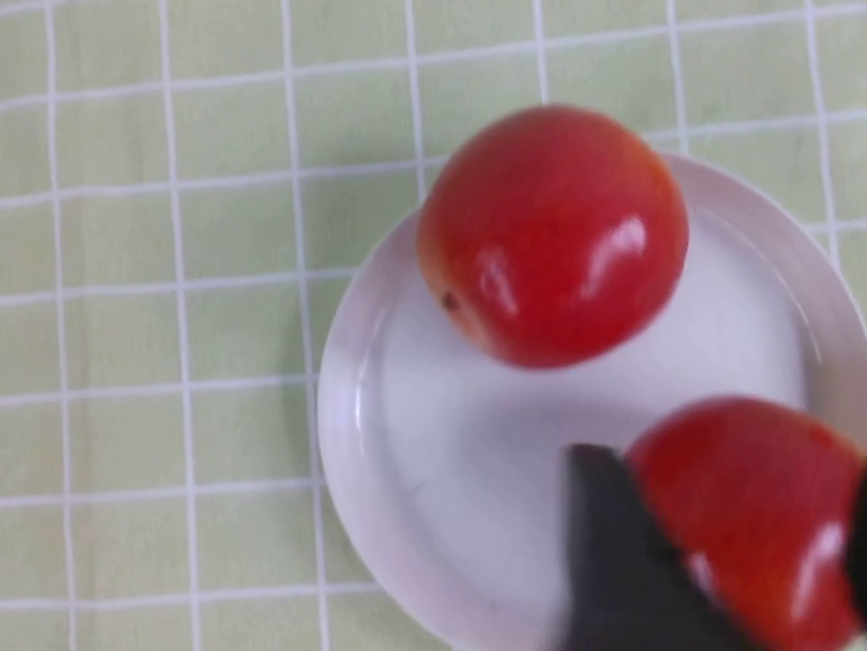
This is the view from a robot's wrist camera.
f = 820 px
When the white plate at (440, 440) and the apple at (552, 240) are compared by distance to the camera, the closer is the apple.
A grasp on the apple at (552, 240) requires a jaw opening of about 76 mm.
